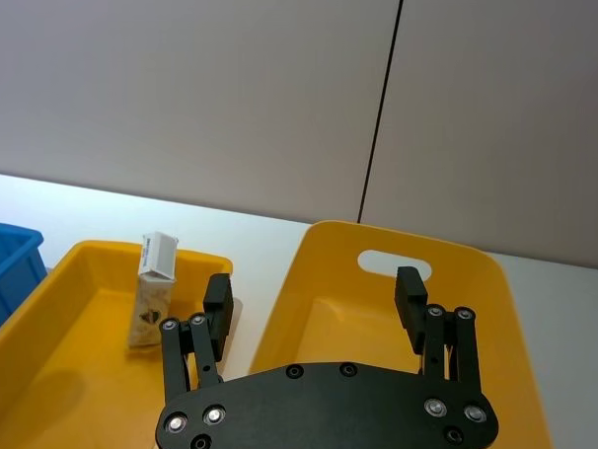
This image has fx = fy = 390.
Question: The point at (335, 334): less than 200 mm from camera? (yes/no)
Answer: no

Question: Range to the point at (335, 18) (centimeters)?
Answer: 43.0 cm

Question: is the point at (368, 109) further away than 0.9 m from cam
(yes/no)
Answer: no

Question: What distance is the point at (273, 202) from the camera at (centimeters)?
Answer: 60.5 cm

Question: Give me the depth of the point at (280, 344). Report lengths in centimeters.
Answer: 35.7 cm

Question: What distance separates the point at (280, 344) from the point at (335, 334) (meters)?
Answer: 0.107 m

